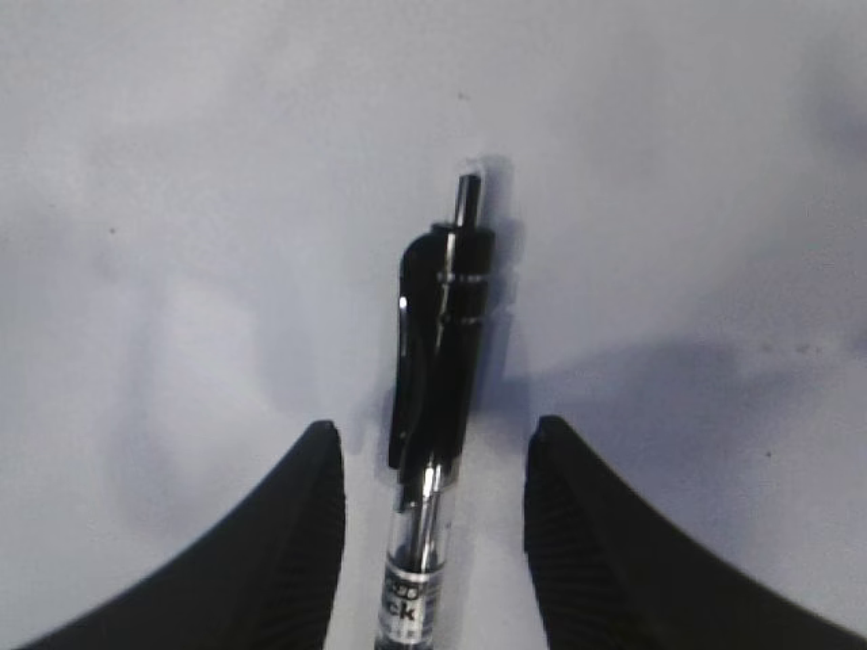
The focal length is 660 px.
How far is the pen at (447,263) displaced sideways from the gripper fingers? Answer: 0.003 metres to the right.
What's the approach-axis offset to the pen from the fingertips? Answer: 0.007 metres.
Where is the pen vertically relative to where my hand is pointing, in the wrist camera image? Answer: 0.031 metres up.
